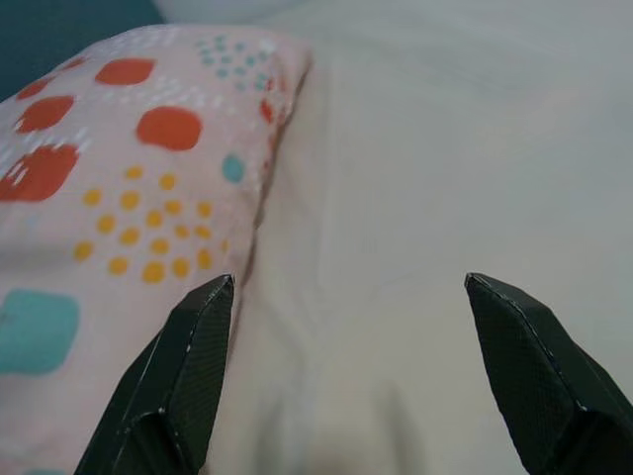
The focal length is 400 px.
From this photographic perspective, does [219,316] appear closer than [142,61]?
Yes

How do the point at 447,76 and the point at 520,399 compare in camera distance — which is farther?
the point at 447,76

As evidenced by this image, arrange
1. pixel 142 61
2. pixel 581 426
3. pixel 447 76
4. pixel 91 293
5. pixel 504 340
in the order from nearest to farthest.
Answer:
pixel 581 426
pixel 504 340
pixel 91 293
pixel 142 61
pixel 447 76

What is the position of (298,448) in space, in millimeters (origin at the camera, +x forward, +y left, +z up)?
(243, 12, -132)

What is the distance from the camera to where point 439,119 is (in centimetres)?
42.1

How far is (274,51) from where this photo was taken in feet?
1.573

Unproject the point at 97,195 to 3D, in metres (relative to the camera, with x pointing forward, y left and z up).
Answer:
(0.273, 0.151, 0.025)

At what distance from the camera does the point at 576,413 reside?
0.217 feet

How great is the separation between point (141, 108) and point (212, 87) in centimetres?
7.4

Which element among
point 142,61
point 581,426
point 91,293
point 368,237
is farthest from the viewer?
point 142,61

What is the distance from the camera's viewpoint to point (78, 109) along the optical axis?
1.115 feet

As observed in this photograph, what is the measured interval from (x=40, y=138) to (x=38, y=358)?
191 mm

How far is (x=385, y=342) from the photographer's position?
270mm

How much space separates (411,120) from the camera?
1.431ft

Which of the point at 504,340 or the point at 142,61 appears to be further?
the point at 142,61

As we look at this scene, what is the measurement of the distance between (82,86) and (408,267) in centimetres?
33.6

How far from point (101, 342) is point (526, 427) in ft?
0.700

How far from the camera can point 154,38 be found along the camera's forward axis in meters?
0.452

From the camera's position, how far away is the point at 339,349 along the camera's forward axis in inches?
10.94

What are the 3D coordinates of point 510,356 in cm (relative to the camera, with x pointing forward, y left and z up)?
(8.8, -4.2, -2.7)

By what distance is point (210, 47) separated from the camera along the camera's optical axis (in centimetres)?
44.0

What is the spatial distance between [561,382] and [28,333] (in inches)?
9.60

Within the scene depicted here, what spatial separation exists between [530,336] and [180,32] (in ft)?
1.650
